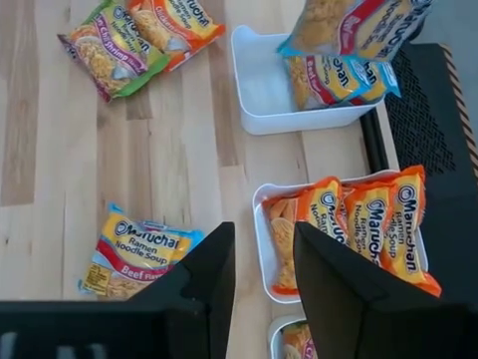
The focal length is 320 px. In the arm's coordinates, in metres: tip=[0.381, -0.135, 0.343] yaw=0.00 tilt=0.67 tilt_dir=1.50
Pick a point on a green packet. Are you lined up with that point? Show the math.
Green packet: at (121, 60)
Going straight down, the gripper lands at: (226, 272)
Gap right in the picture ≈ -0.157 m
Gap up in the picture ≈ 0.293 m
Picture right, in the arm's axes = (cos(yaw), sin(yaw)) = (cos(0.00), sin(0.00)) = (1.000, 0.000)
Picture up, in the arm's axes = (-sin(yaw), cos(yaw)) = (0.000, 1.000)
Move = gap right × picture right + gap up × picture up = -0.157 × (1.000, 0.000) + 0.293 × (0.000, 1.000) = (-0.157, 0.293) m
Target = tip + move = (0.381, -0.135) + (-0.157, 0.293) = (0.224, 0.158) m
Distance to move = √((-0.157)² + 0.293²) = 0.332 m
Lined up (within 0.02 m)? 0.332 ≥ 0.02, so no
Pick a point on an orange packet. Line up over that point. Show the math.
Orange packet: at (368, 202)
Going straight down, the gripper lands at: (226, 272)
Gap right in the picture ≈ 0.166 m
Gap up in the picture ≈ 0.076 m
Picture right, in the arm's axes = (cos(yaw), sin(yaw)) = (cos(0.00), sin(0.00)) = (1.000, 0.000)
Picture up, in the arm's axes = (-sin(yaw), cos(yaw)) = (0.000, 1.000)
Move = gap right × picture right + gap up × picture up = 0.166 × (1.000, 0.000) + 0.076 × (0.000, 1.000) = (0.166, 0.076) m
Target = tip + move = (0.381, -0.135) + (0.166, 0.076) = (0.547, -0.059) m
Distance to move = √(0.166² + 0.076²) = 0.183 m
Lined up before the move (within 0.02 m)? 0.183 ≥ 0.02, so no
